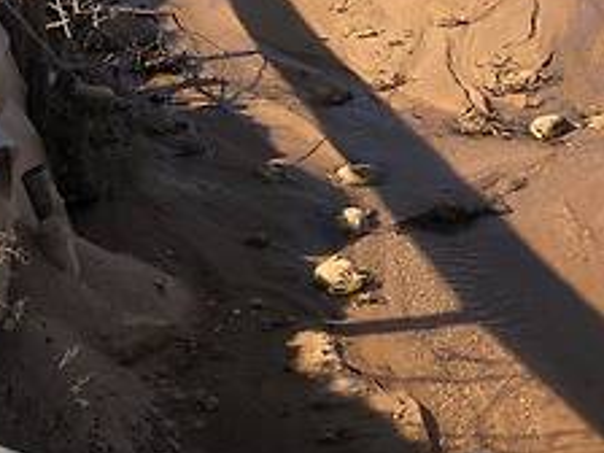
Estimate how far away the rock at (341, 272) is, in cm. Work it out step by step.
Opposite edges: (313, 275), (369, 275)
True size ≈ 28.6 cm
Apparent size = 369 - 313 = 56 px
Focal length ≈ 1390 px
Depth = focal length * true size / apparent size = 1390 * 28.6 / 56 = 709.9 cm
